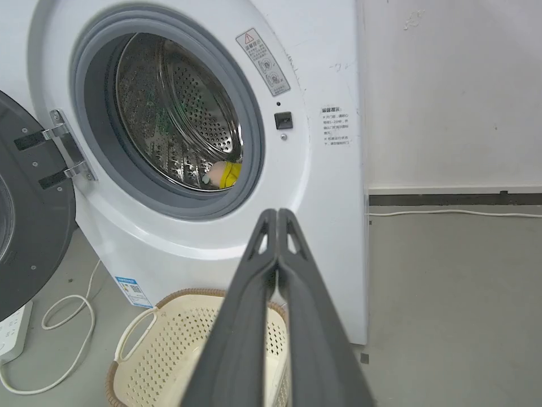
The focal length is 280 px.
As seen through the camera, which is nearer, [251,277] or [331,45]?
[251,277]

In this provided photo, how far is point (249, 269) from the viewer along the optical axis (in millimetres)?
80

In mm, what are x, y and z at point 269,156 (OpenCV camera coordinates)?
(-3, -69, 400)

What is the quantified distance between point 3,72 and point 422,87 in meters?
0.924

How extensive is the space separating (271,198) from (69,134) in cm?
39.3

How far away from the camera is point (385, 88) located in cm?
77.5

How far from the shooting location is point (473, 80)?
27.45 inches

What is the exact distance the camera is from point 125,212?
0.570 meters

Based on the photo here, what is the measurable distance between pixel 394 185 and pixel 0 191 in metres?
0.987

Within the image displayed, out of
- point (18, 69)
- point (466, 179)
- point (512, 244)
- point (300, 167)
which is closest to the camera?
point (300, 167)

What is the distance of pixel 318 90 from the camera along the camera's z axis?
0.312 meters

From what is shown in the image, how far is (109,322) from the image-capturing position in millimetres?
763

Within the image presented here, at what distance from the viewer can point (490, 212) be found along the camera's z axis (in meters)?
0.821

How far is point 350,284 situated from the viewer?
462 millimetres

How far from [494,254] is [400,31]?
625 mm

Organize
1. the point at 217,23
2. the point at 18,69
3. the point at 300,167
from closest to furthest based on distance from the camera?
the point at 217,23 < the point at 300,167 < the point at 18,69

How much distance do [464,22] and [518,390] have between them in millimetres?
785

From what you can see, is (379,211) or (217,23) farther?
(379,211)

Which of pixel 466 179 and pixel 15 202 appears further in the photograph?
pixel 466 179

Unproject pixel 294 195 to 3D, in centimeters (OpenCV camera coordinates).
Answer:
(3.5, -1.3, 41.4)

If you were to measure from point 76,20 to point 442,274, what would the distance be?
0.888 meters

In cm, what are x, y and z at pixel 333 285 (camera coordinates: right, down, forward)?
(10.6, 13.9, 47.4)

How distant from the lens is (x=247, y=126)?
0.378m
